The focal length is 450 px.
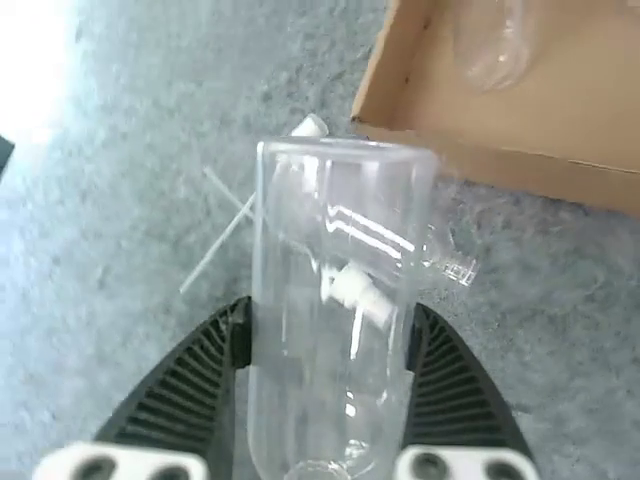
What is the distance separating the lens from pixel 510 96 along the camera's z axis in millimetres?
268

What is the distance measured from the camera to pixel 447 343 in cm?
11.0

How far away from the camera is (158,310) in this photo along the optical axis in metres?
0.34

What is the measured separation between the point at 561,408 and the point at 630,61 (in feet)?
0.61

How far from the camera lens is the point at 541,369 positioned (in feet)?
0.77

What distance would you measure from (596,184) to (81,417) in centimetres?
37.4

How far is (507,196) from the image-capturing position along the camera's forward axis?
25.7cm

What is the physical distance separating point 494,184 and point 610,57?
0.09 meters

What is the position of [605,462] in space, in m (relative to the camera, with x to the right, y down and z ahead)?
(0.138, 0.107, 0.215)

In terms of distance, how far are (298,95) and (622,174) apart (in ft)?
0.69

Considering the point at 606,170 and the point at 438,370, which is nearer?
the point at 438,370

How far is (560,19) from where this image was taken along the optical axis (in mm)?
264

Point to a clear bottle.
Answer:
[340, 301]

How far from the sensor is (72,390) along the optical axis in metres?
0.36

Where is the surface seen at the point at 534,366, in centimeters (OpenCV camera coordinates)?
(11.3, 6.7, 23.5)

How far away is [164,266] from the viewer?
344 mm

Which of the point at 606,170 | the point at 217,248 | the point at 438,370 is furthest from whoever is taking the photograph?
the point at 217,248

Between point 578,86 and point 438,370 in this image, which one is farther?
point 578,86
